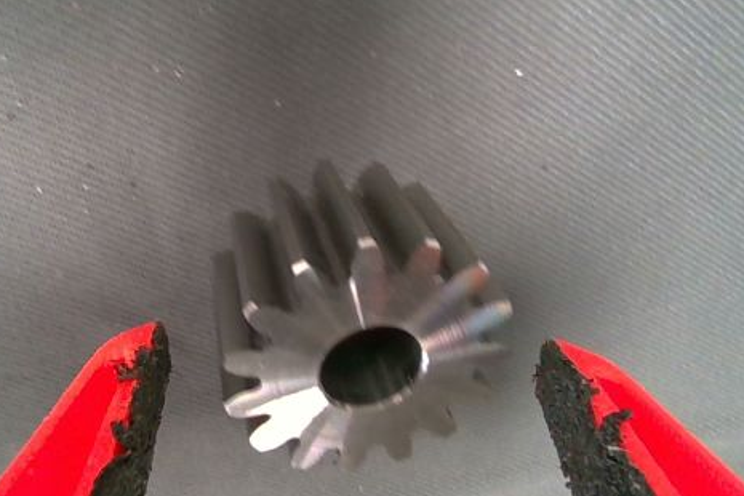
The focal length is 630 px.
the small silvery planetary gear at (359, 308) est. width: 3.9 cm
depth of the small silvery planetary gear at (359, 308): 8.1 cm
